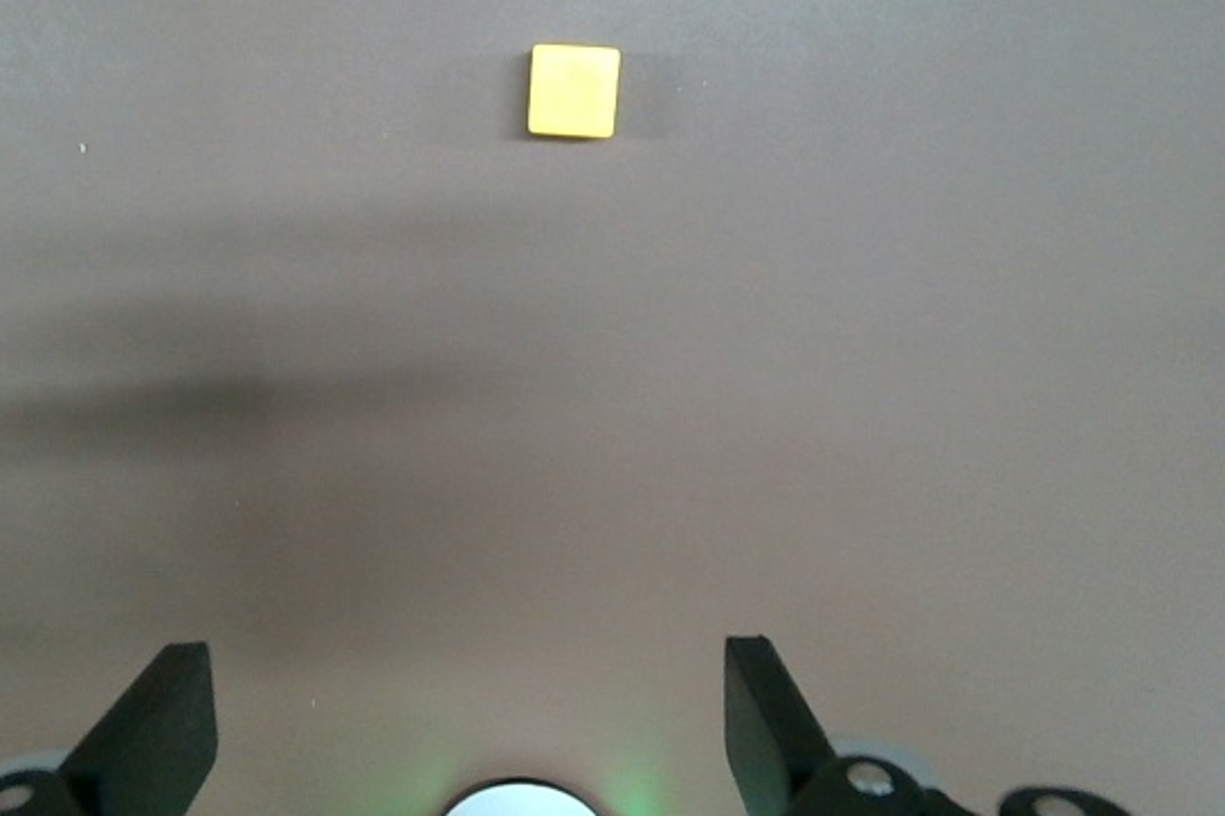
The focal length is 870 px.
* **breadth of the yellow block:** 50 mm
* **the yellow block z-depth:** 508 mm
